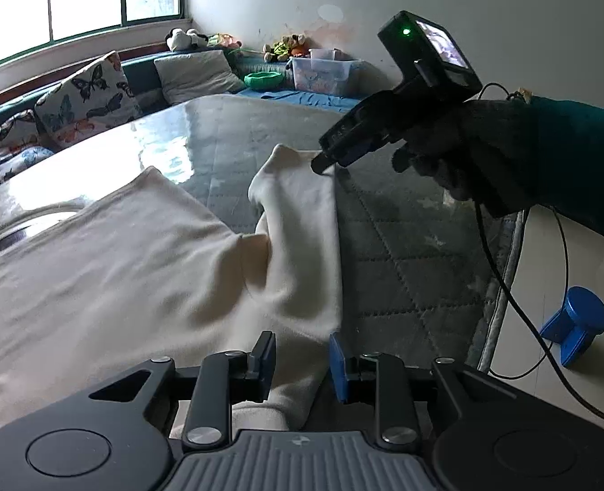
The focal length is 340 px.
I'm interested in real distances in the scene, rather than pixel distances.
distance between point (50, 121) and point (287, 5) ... 1.8 m.
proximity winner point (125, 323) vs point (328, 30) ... Point (125, 323).
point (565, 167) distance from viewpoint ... 0.2 m.
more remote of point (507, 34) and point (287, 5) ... Point (287, 5).
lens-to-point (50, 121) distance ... 1.4 m.
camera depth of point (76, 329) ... 0.2 m.
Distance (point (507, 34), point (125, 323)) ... 2.2 m.
